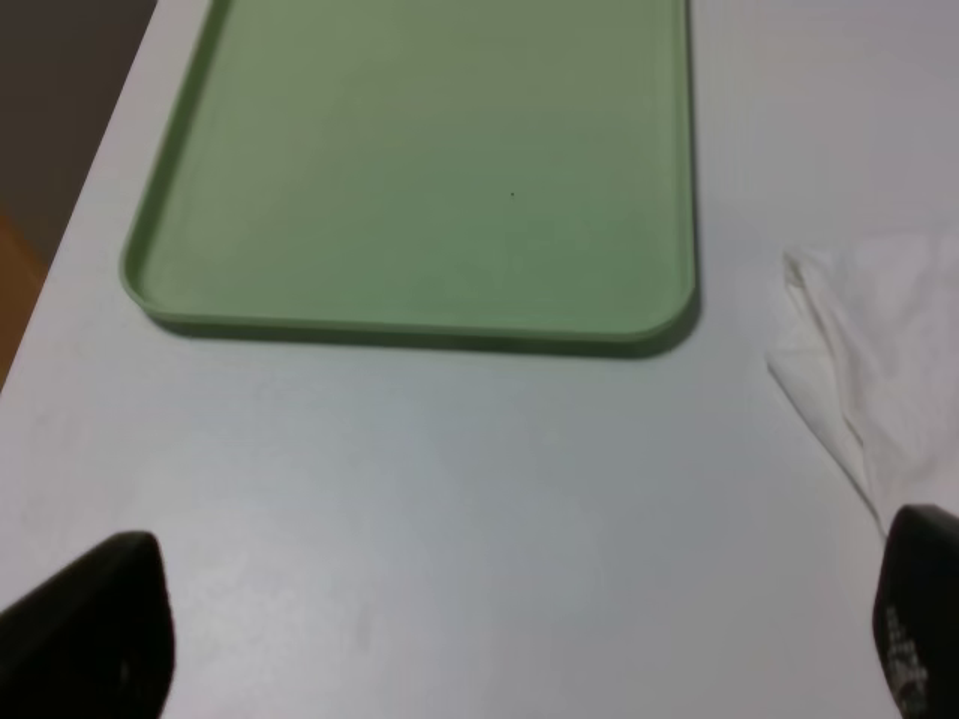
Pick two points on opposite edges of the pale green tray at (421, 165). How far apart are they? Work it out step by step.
Real size ≈ 25.8 cm
Edges: (152, 178), (694, 178)
Apparent size = 694 - 152 = 542 px
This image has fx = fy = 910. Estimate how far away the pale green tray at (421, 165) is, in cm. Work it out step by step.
Distance = focal length × real size / apparent size = 910 × 25.8 / 542 = 43.3 cm
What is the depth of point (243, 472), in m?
0.354
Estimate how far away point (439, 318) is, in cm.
39.0
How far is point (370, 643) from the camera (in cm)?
31.0
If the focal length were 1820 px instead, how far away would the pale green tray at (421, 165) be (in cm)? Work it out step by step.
Distance = focal length × real size / apparent size = 1820 × 25.8 / 542 = 86.6 cm
